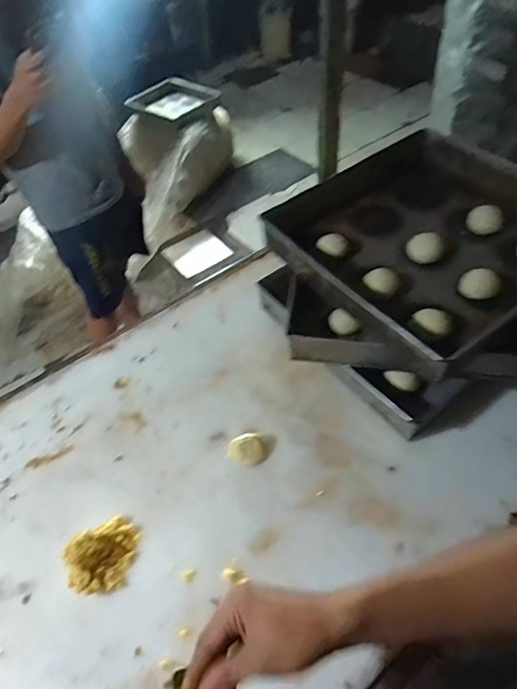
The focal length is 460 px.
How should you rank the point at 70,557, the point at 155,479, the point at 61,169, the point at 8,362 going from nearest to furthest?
1. the point at 70,557
2. the point at 155,479
3. the point at 61,169
4. the point at 8,362

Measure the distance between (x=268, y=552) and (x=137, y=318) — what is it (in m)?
1.77

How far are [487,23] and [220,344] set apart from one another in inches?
69.42

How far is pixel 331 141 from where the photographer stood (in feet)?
7.75

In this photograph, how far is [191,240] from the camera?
8.532 feet

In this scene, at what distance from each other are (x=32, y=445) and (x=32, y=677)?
35.4cm

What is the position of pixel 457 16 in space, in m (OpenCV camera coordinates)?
(0.872, -1.443, 2.036)

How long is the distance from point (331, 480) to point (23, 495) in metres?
0.50

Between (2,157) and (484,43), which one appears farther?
(484,43)

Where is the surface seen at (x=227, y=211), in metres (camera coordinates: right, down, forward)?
(-0.177, -0.753, 2.630)

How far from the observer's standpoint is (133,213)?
1.66 metres

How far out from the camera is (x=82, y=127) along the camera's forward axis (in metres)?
1.38

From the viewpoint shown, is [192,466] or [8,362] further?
[8,362]

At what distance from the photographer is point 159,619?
622 millimetres

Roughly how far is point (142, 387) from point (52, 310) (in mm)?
1319

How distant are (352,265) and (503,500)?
0.42 meters

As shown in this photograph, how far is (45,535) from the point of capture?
2.343ft

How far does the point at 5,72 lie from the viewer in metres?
1.14

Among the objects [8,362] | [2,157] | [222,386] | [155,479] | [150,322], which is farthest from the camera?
[8,362]

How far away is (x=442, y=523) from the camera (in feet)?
2.22

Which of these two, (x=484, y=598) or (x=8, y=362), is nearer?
(x=484, y=598)

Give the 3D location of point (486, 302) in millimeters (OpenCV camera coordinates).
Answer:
(354, -66, 721)

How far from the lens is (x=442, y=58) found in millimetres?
2349
